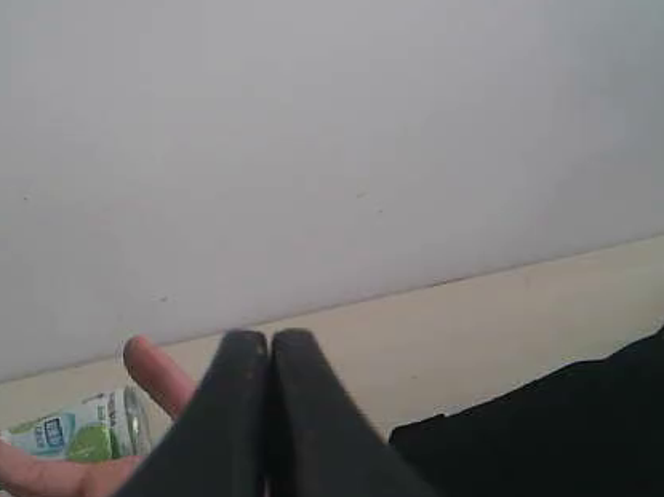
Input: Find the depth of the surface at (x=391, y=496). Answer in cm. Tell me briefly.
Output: Close to 7.8 cm.
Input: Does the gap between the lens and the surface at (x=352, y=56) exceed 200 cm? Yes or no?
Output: no
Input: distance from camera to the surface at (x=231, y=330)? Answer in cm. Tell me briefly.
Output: Roughly 70.8 cm from the viewpoint.
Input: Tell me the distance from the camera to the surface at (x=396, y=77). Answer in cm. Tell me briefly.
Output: Roughly 64.9 cm from the viewpoint.
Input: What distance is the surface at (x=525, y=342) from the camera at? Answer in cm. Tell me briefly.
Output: Close to 60.8 cm.
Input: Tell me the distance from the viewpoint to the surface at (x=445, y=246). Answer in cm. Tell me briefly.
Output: Somewhere near 71.3 cm.
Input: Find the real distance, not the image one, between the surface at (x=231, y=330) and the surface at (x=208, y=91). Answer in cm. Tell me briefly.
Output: My estimate is 21.4 cm.
